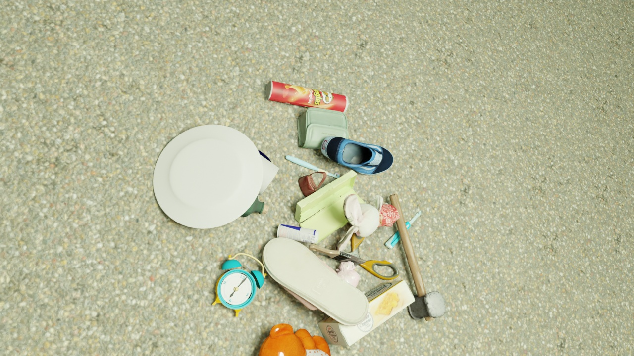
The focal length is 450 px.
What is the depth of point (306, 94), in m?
1.167
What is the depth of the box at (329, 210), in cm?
113.2
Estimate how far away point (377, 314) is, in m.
1.030
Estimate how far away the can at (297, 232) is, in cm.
106.2
